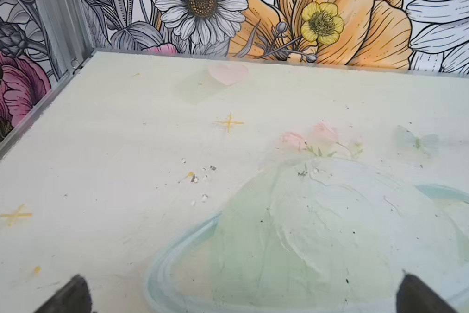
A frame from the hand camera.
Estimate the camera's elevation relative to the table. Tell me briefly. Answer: The camera is at 22.1 cm.
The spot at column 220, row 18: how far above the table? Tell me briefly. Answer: It's 3.9 cm up.
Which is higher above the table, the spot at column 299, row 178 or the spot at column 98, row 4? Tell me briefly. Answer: It's the spot at column 98, row 4.
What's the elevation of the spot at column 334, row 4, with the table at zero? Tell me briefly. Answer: It's 6.7 cm up.
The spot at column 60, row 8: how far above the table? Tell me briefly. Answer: Its height is 5.1 cm.
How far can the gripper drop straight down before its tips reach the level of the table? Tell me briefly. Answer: The tips are 12.2 cm up.
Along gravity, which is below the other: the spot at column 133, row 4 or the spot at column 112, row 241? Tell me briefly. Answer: The spot at column 112, row 241 is lower.
